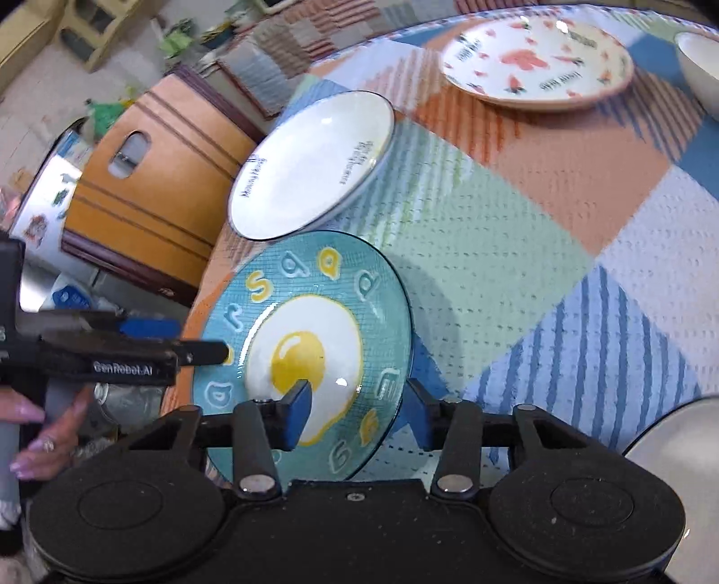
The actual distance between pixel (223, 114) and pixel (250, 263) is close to 45.4 centimeters.
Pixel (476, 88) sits 25.0 centimeters from the camera.
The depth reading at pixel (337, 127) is 33.0 centimeters.
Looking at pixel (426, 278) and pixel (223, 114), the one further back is pixel (223, 114).
